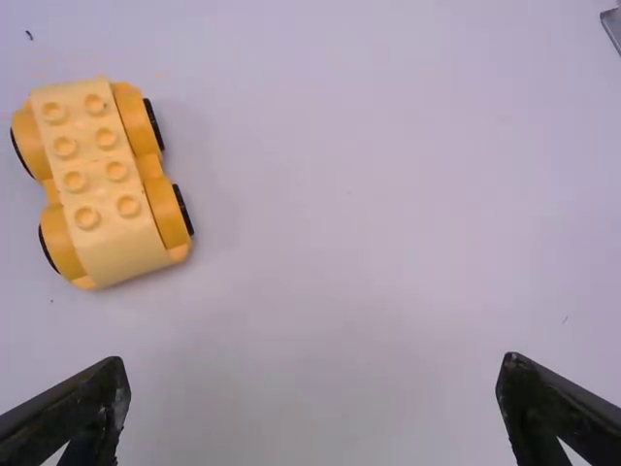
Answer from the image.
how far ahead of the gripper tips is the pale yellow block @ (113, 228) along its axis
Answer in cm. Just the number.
6.9
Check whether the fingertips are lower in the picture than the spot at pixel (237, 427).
no
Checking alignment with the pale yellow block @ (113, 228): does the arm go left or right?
left
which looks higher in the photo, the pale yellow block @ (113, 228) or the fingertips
the pale yellow block @ (113, 228)
